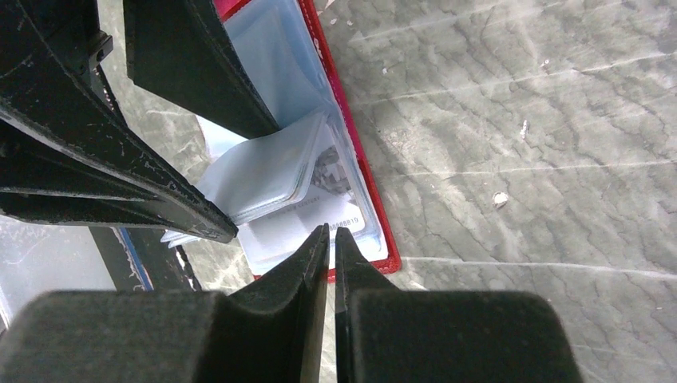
1. How do the point at column 502, row 179 and the point at column 370, row 131 compare, which is closer to the camera?
the point at column 502, row 179
2. How far from the camera would you say the point at column 286, row 275 is in millimetres? Roughly is fine. Don't use digits.
eighty-nine millimetres
3. What's the range from the camera to the point at column 559, row 184 in millimetres? Roughly is fine. Don't use digits.
one hundred thirty-one millimetres
4. what is distance of the point at column 572, row 265 to the camera
Answer in millimetres. Roughly is fine. Don't use digits.
one hundred thirty-four millimetres
5. Find the depth of the point at column 144, row 226. Answer in millimetres. Roughly is fine. Don't use digits.
one hundred forty-two millimetres
